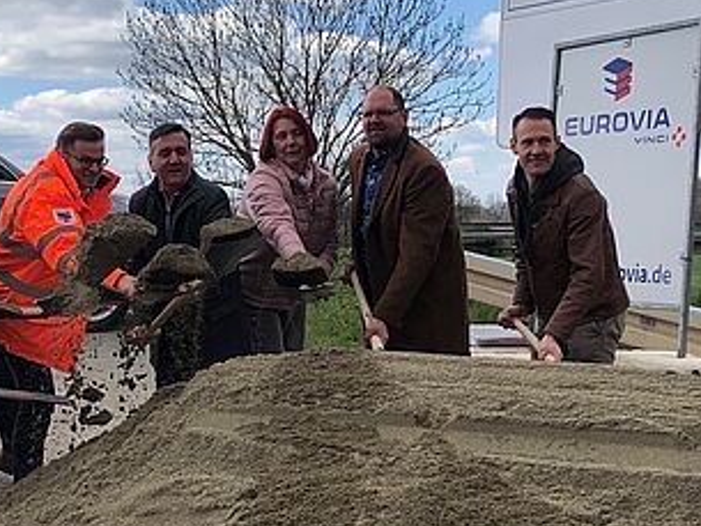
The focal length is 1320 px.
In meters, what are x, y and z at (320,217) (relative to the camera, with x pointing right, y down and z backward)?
(-0.12, -0.19, -5.47)

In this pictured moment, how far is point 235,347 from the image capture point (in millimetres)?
5457

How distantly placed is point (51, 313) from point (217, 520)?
1.81 m

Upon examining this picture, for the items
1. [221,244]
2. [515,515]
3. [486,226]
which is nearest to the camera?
[515,515]

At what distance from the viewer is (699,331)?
9.99 metres

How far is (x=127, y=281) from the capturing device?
4998 mm

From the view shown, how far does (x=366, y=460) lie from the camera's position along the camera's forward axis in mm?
3548

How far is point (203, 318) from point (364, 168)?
2.93ft

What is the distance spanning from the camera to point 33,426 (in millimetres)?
5518

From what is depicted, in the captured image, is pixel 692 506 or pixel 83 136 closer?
pixel 692 506

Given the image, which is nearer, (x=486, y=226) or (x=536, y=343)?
(x=536, y=343)

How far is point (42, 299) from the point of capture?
199 inches

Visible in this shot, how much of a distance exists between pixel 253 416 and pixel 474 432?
0.64 m

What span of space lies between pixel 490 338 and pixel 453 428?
436cm

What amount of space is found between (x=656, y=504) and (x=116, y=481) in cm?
156

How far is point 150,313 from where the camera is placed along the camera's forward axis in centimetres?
508

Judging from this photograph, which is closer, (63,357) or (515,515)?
(515,515)

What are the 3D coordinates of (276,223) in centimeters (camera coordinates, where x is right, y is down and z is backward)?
(-29, -15, -522)

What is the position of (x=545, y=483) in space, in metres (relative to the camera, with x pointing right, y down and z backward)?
(0.51, 0.57, -3.45)

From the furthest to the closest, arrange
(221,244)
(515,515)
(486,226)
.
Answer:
(486,226), (221,244), (515,515)

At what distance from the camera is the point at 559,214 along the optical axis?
529 centimetres

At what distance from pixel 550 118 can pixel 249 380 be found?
2.02 metres

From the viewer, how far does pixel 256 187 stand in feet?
17.5
